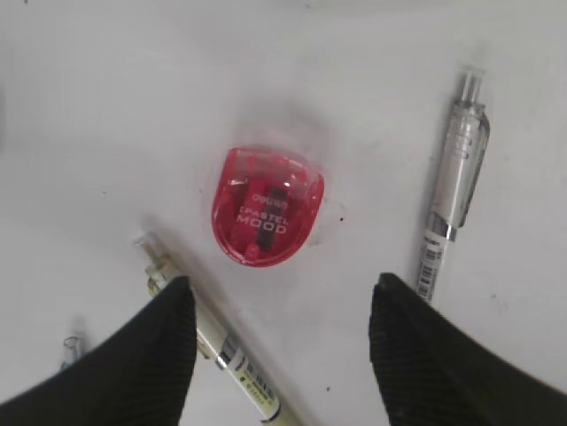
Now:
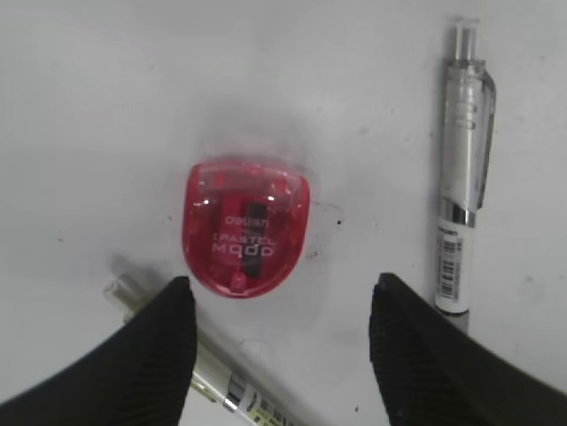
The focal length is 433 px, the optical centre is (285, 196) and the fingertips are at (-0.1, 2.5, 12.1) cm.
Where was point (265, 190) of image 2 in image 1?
[287, 179]
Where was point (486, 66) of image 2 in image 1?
[485, 109]
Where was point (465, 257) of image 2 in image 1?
[443, 266]
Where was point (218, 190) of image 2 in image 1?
[249, 171]
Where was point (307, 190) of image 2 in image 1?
[322, 184]
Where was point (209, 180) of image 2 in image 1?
[243, 162]
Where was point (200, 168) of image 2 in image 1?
[237, 151]
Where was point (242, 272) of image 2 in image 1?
[257, 243]
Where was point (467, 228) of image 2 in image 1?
[448, 241]
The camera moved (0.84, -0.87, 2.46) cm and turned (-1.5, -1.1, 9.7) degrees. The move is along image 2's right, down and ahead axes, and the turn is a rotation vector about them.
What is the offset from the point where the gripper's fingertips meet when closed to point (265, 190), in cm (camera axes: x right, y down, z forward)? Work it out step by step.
Same point in image 1: (287, 179)
Lens distortion: small
With the camera's turn undone = (287, 179) rotated by (1.5, 1.1, -9.7) degrees = (291, 167)
Disparity in x = 291 - 265 = 26 px
Pixels from centre = 291 - 285 = 6 px
Depth = (focal length * move right - pixels from centre * move ahead) / disparity = (433 * 0.84 - 6 * 2.46) / 26 = (363.72 - 14.76) / 26 = 348.96 / 26 = 13.4 cm
Right of the camera = (x - centre x) * depth / focal length = (265 - 285) * 13.4 / 433 = -0.6 cm
Down from the camera = (y - centre y) * depth / focal length = (190 - 196) * 13.4 / 433 = -0.2 cm
From the fingertips = (right, down, depth) - fingertips = (-0.6, -0.2, 13.4) - (-0.1, 2.5, 12.1) = (-0.5, -2.7, 1.3) cm
Would closing now pinch that exact spot? no
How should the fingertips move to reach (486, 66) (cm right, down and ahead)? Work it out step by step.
Same point in image 1: (485, 109)
Lens distortion: small
With the camera's turn undone = (485, 109) rotated by (1.5, 1.1, -9.7) degrees = (478, 63)
Disparity in x = 478 - 486 = -8 px, too small to triangulate
Depth ≈ 13.4 cm
Right of the camera = (x - centre x) * depth / focal length = (486 - 285) * 13.4 / 433 = 6.2 cm
Down from the camera = (y - centre y) * depth / focal length = (66 - 196) * 13.4 / 433 = -4.0 cm
From the fingertips = (right, down, depth) - fingertips = (6.2, -4.0, 13.4) - (-0.1, 2.5, 12.1) = (6.3, -6.5, 1.3) cm
Would closing now pinch that exact spot? no
